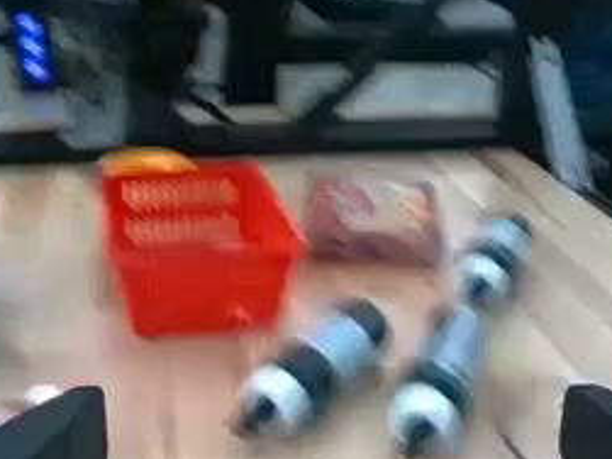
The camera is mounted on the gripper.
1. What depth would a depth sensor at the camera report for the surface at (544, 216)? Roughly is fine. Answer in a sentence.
The depth of the surface at (544, 216) is 0.65 m.
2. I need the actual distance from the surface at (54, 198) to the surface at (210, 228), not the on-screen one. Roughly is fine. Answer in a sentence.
Taking depth into account, the surface at (54, 198) and the surface at (210, 228) are 0.17 m apart.
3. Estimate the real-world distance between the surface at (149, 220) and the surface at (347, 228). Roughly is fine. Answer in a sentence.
As the crow flies, the surface at (149, 220) to the surface at (347, 228) is 0.14 m.
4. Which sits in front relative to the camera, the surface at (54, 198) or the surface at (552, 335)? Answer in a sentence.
Comparing how far the surface at (54, 198) and the surface at (552, 335) are from the camera, the nearer is the surface at (552, 335).
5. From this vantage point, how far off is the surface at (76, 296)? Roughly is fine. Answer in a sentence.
Looking through the camera, the surface at (76, 296) is about 0.50 m away.
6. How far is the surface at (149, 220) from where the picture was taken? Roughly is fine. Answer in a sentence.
Measured from the camera, the surface at (149, 220) is 0.56 m away.
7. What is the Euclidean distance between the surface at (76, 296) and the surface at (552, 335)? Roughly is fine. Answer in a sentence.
The straight-line distance between the surface at (76, 296) and the surface at (552, 335) is 0.30 m.
